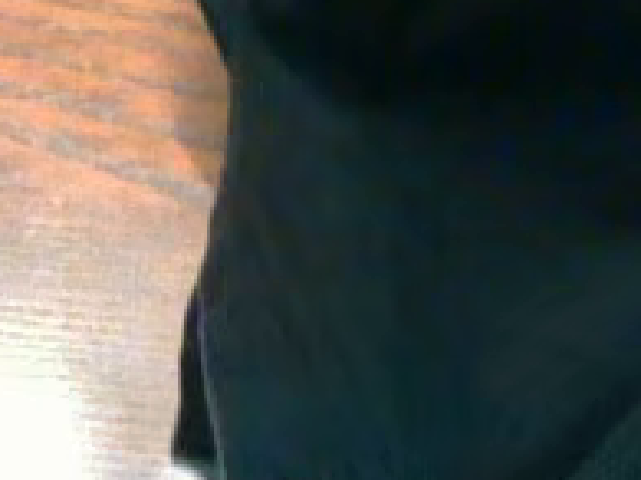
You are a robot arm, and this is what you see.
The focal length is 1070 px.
### The spot at pixel (x=185, y=432) and the spot at pixel (x=590, y=192): distance?
[A] 10.6 cm
[B] 4.5 cm
[C] 16.4 cm
[D] 6.9 cm
[C] 16.4 cm

### So how far away from us is the spot at pixel (x=333, y=11) in this picture?
[A] 35.3 cm
[B] 18.2 cm
[A] 35.3 cm

### What's the depth to the spot at pixel (x=590, y=192)?
[A] 35.1 cm
[B] 139.1 cm
[C] 276.9 cm
[D] 69.9 cm
[A] 35.1 cm

### Is the gap between the camera and the spot at pixel (x=90, y=290) smaller than 30 cm?
[A] Yes
[B] No
[B] No

### Tell me if the spot at pixel (x=616, y=218) is beyond 70 cm from the camera.
[A] Yes
[B] No
[B] No

